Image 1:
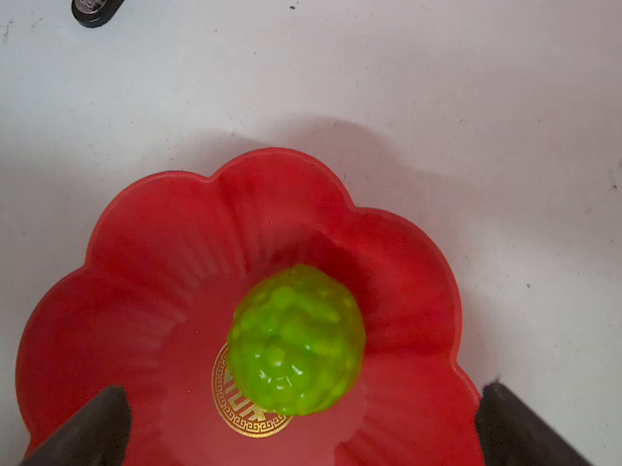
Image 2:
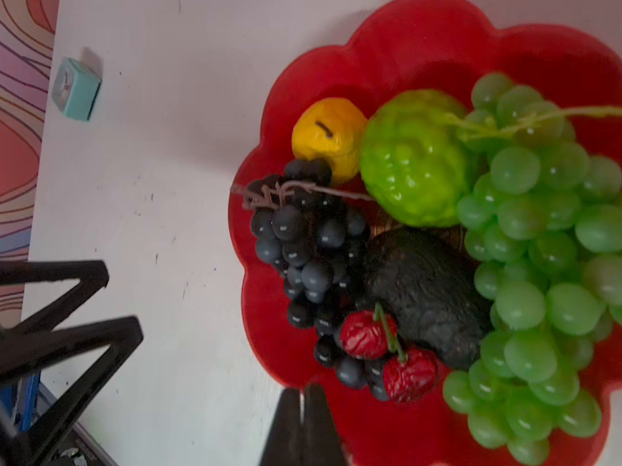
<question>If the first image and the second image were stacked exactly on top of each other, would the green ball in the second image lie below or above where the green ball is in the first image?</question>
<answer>above</answer>
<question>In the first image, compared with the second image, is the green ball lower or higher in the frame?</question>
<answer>lower</answer>
